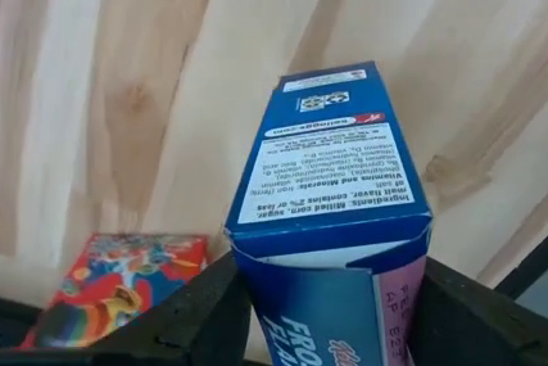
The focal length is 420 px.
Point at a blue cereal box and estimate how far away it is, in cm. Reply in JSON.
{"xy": [329, 220], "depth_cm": 7.9}
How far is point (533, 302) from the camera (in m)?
0.288
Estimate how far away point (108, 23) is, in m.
0.183
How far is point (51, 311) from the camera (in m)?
0.200
